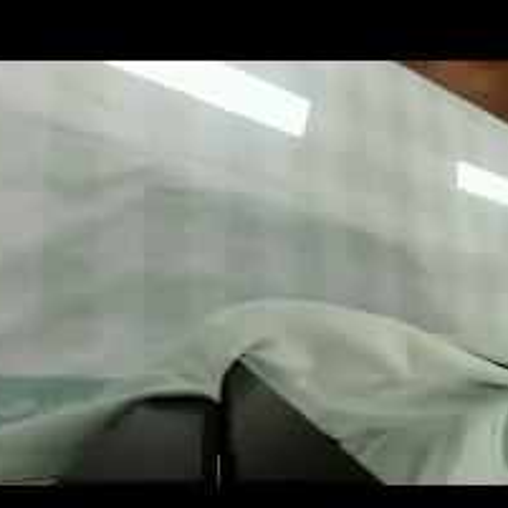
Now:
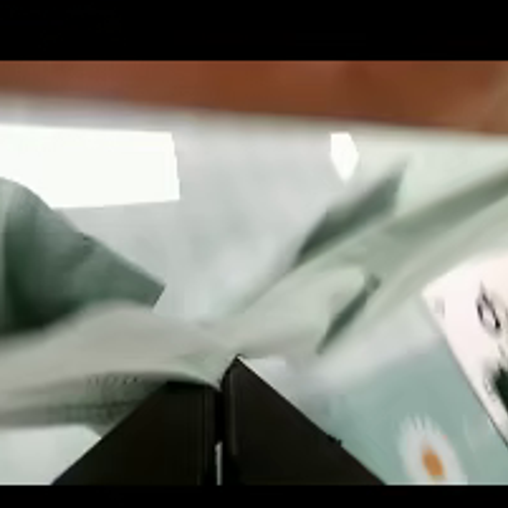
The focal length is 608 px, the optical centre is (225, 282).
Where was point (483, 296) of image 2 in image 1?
out of view
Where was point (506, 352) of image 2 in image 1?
out of view
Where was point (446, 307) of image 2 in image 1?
out of view
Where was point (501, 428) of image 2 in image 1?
out of view
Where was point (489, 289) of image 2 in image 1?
out of view
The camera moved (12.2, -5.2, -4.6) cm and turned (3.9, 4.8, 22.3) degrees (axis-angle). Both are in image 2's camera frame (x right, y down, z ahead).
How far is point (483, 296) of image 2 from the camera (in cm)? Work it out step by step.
Same point in image 1: out of view, so can't triangulate
Estimated depth ≈ 108.3 cm
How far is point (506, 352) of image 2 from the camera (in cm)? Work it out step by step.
Same point in image 1: out of view, so can't triangulate
Estimated depth ≈ 104.1 cm
